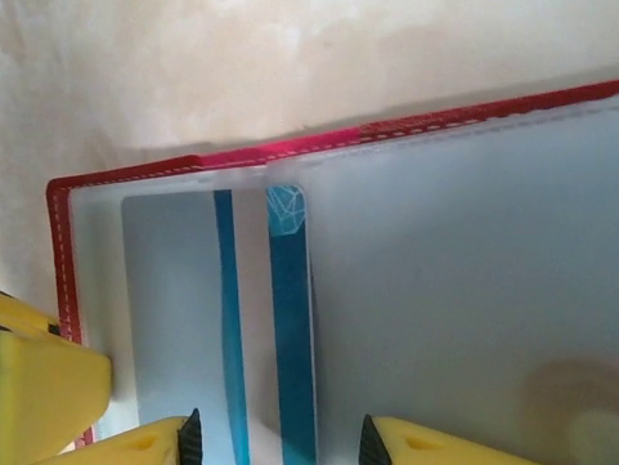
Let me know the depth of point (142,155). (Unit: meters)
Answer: about 0.133 metres
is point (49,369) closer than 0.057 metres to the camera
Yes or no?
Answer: no
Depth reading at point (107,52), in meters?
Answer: about 0.139 metres
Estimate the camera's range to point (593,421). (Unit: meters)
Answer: about 0.076 metres
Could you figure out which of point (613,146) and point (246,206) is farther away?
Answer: point (246,206)
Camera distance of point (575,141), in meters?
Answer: about 0.076 metres
